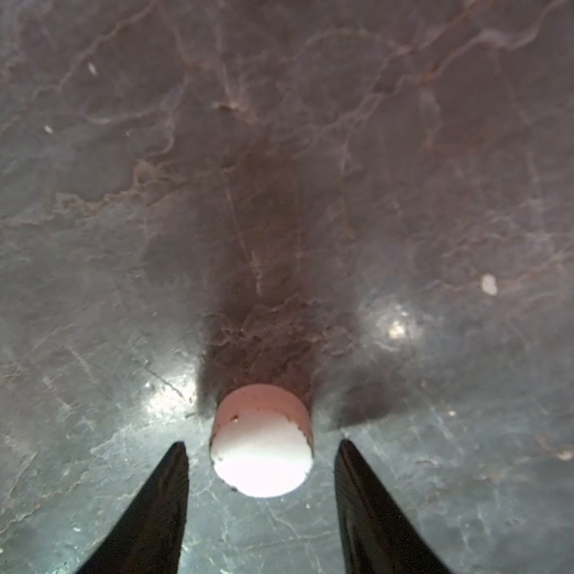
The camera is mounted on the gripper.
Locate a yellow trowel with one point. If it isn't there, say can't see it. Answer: can't see it
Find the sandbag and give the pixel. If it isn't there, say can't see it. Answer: can't see it
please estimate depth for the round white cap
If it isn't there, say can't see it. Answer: 3.8 inches
